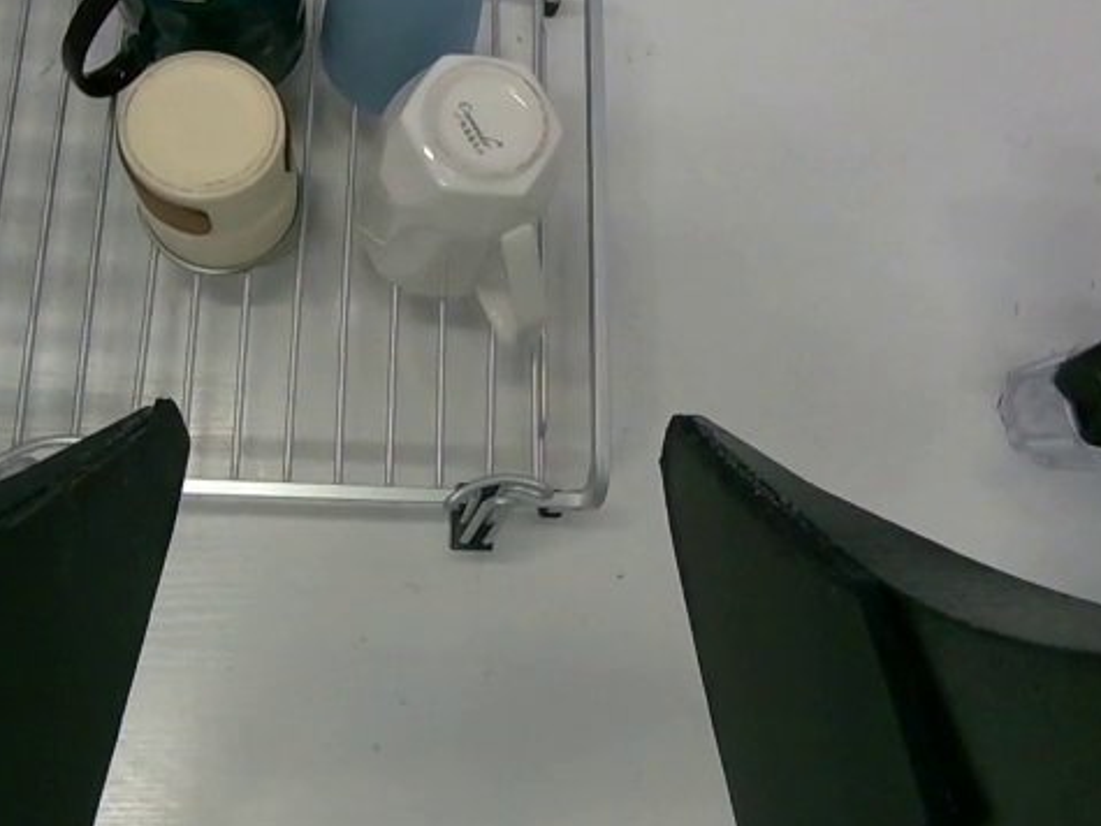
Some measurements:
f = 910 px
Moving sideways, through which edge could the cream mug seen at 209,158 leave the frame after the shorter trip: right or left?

left

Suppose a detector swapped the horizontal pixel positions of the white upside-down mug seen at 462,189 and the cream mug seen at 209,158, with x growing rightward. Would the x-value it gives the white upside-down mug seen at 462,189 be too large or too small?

too small

